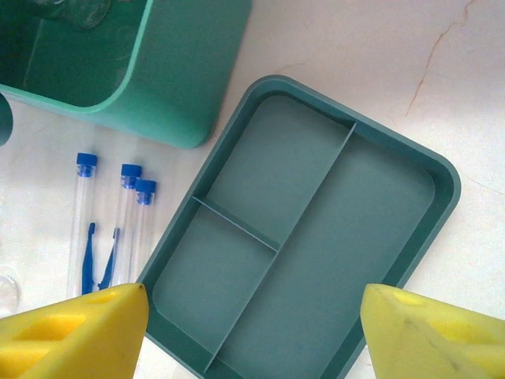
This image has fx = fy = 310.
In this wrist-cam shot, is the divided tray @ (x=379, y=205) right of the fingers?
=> yep
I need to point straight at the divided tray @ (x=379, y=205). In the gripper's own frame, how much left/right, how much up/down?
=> right 0.089 m / down 0.038 m
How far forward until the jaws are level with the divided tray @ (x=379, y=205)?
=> 0.125 m
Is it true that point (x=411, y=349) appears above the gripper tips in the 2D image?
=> nope
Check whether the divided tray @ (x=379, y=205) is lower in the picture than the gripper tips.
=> nope
